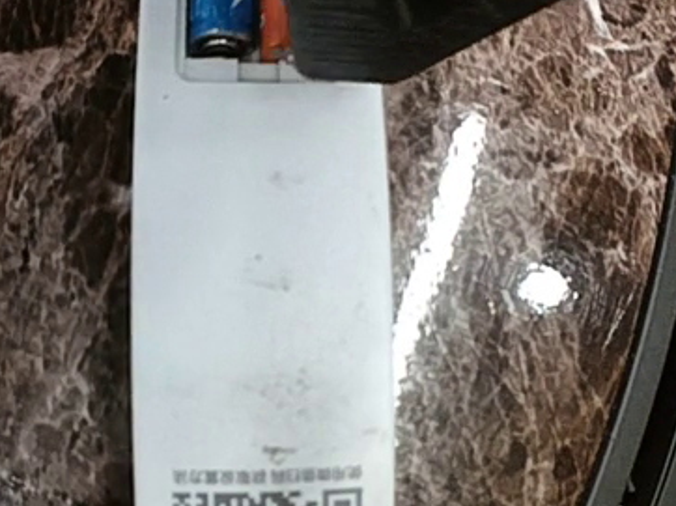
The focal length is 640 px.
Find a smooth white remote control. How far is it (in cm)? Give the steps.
Pixel: (264, 264)
Edges: (131, 244), (389, 244)
Apparent span = 389 - 131 = 258 px
True span: about 3.4 cm
Distance from the camera = focal length * true span / apparent span = 640 * 3.4 / 258 = 8.4 cm
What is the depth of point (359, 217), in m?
0.09
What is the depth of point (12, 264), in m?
0.10
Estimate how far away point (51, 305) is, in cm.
10.1
